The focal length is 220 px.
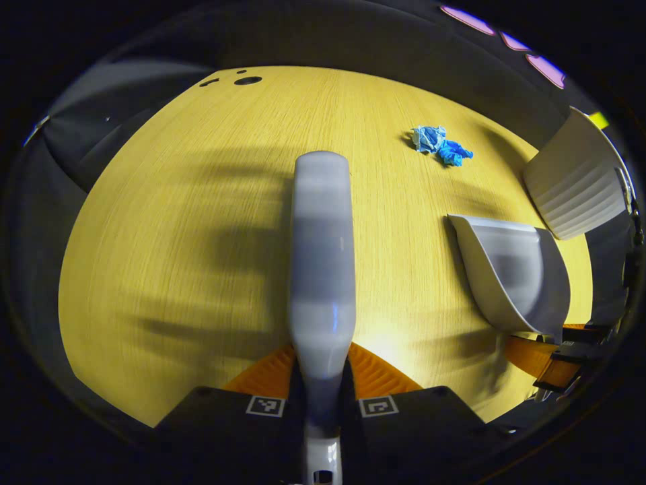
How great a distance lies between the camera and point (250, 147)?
0.200 metres

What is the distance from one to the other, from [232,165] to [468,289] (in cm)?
27.2

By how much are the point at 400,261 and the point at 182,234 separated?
19.1 centimetres

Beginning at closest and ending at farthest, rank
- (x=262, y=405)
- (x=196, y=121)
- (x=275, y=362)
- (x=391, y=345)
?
(x=262, y=405) < (x=275, y=362) < (x=391, y=345) < (x=196, y=121)

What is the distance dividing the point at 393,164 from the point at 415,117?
15.6cm

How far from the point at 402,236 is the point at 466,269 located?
3.06 inches

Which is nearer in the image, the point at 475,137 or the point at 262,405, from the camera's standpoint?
the point at 262,405

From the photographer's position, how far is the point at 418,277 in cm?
17.2

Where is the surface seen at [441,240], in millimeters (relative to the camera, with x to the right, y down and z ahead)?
(117, -3, 189)

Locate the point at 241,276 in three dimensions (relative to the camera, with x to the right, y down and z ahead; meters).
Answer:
(-0.062, 0.029, 0.155)

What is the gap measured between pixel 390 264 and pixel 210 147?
0.762ft

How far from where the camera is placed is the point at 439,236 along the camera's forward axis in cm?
19.1

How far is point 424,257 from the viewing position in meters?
0.180

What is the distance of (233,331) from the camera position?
14.0 centimetres

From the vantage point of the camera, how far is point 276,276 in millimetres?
159

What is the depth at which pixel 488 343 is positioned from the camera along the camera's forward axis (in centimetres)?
15.3

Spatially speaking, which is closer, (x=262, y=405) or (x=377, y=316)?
(x=262, y=405)

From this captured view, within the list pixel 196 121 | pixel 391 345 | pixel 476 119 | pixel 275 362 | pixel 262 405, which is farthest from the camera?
pixel 476 119

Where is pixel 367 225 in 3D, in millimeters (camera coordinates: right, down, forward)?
(39, -16, 185)

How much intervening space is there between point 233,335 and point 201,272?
61 millimetres

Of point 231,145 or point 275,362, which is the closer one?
point 275,362

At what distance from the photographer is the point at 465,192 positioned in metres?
0.221

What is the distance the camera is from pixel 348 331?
0.106m
